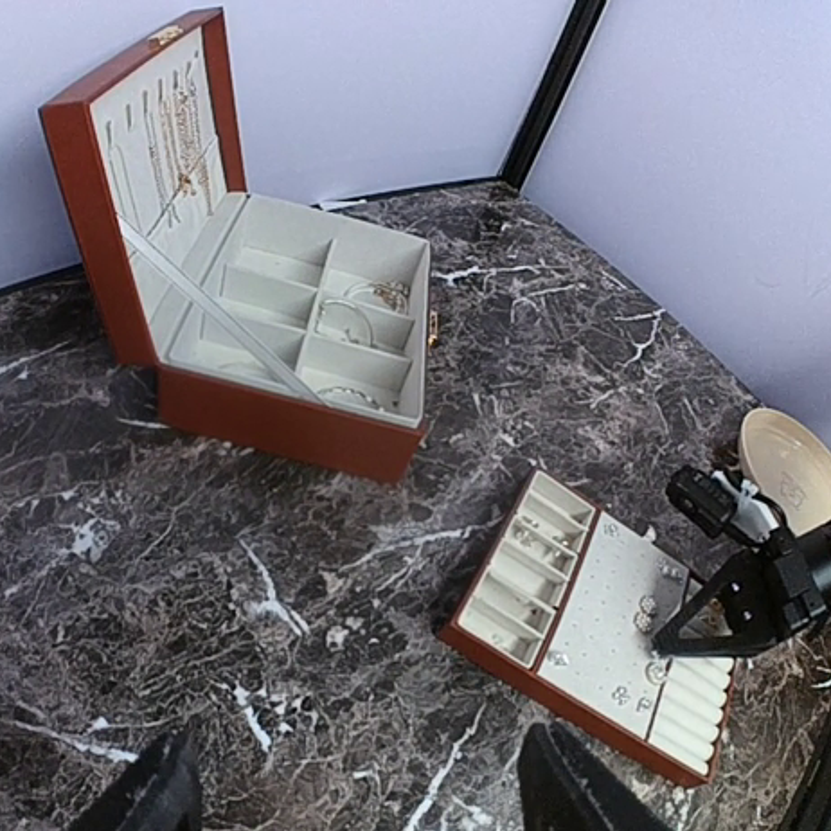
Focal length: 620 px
Should the TCP slide left or right to align with the jewelry seen at 337,304? Tell me briefly.
Left, I think.

Should the TCP slide left or right to align with the wooden box seen at 274,313? Tell me briefly.
Left, I think.

After going 1000 mm forward, am I still short of the wooden box seen at 274,313? (Y/N)
N

